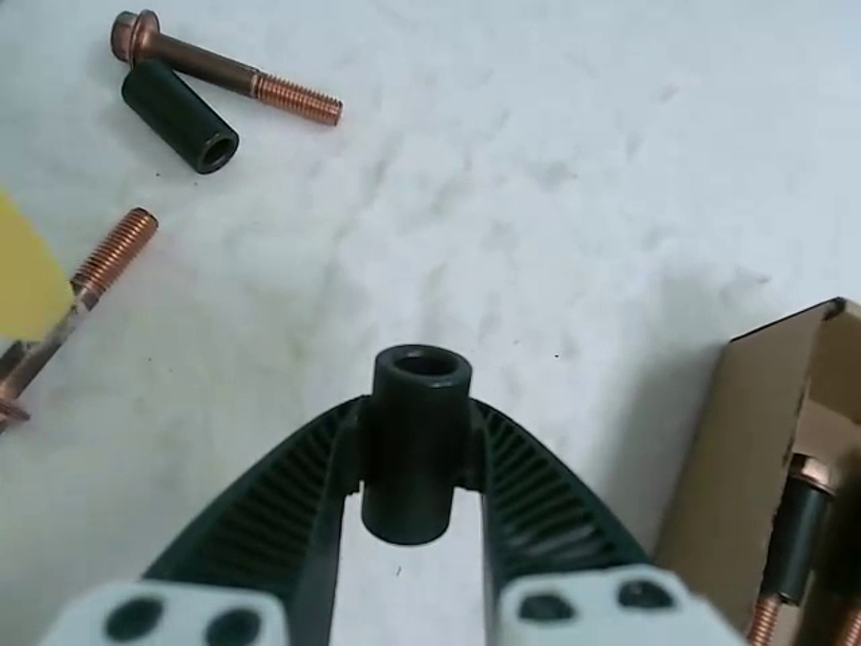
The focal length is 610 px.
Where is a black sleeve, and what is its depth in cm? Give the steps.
Location: (419, 436)
Edges: (412, 546), (419, 345)
Size in pixels = sqrt((419 - 412)^2 + (546 - 345)^2) = 201 px
Real size ≈ 4.2 cm
Distance from the camera = focal length * real size / size in pixels = 610 * 4.2 / 201 = 12.7 cm
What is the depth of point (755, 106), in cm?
25.4
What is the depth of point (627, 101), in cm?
24.2
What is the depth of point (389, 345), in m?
0.20
